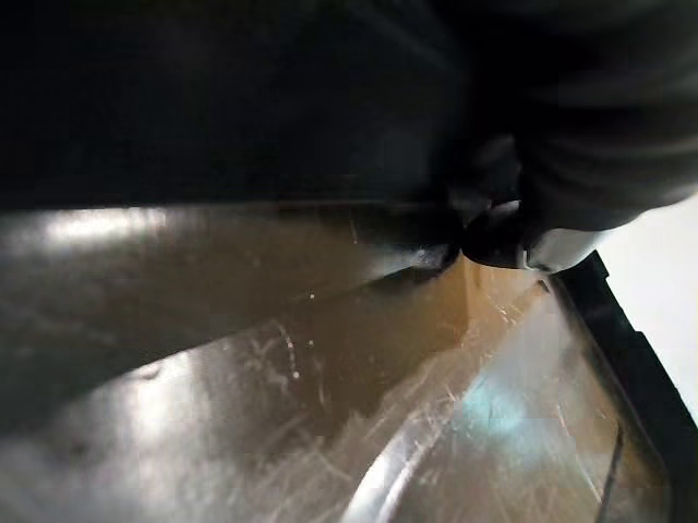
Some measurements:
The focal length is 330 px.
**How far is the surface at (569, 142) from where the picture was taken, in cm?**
5.7 centimeters.

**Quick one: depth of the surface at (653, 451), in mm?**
158 millimeters.

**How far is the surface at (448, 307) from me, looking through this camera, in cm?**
10.1 centimeters.

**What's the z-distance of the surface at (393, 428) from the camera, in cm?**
8.2 centimeters.

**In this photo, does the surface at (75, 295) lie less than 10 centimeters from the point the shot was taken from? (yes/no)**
Yes.

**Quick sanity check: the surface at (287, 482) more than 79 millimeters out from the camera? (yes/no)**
No.

